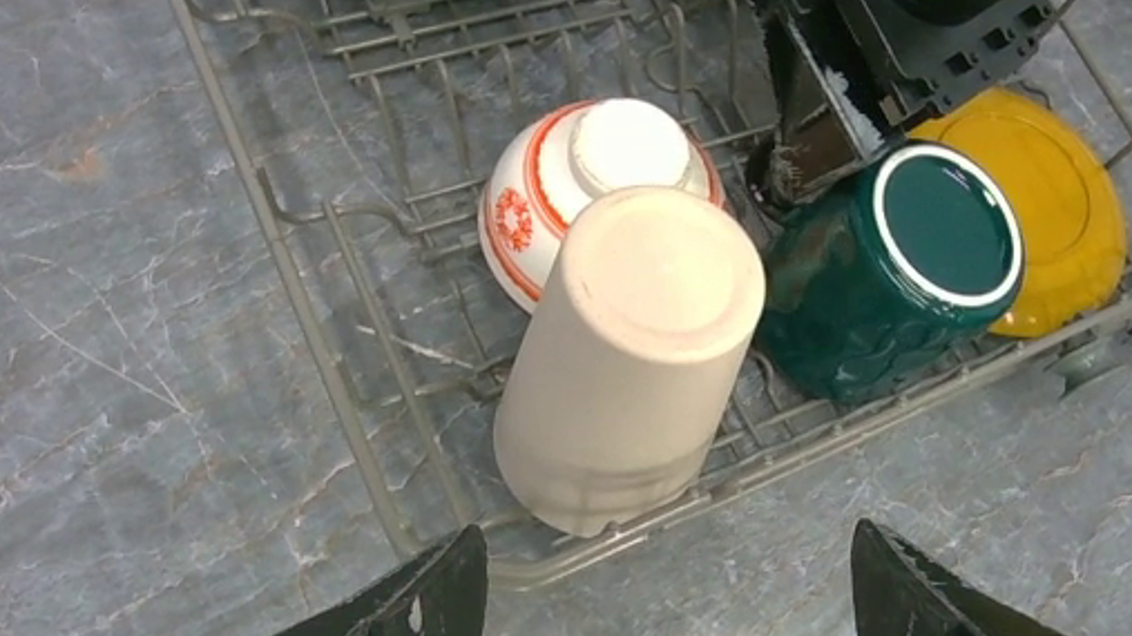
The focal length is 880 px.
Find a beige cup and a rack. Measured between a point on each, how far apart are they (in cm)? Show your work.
Beige cup: pixel (653, 302), depth: about 24.5 cm
Rack: pixel (369, 72), depth: about 40.8 cm
Offset across the image: about 19.2 cm
Depth offset = 40.8 - 24.5 = 16.3 cm
Straight-line distance = sqrt(offset across the image^2 + depth offset^2) = sqrt(19.2^2 + 16.3^2) = 25.2 cm
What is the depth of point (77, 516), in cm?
33.2
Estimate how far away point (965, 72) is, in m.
0.290
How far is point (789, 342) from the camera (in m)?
0.382
